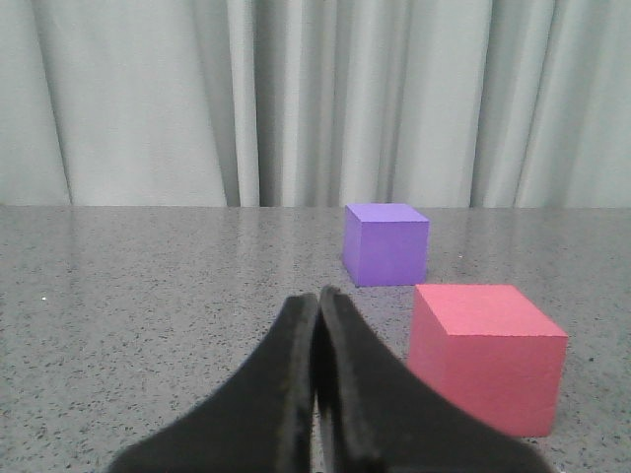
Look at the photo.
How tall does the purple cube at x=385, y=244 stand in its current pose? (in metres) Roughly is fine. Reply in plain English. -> It stands 0.06 meters high.
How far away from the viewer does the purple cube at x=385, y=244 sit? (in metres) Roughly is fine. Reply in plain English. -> The depth is 0.41 meters.
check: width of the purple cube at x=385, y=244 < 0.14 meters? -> Yes
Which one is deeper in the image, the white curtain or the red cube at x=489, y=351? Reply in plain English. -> The more distant is the white curtain.
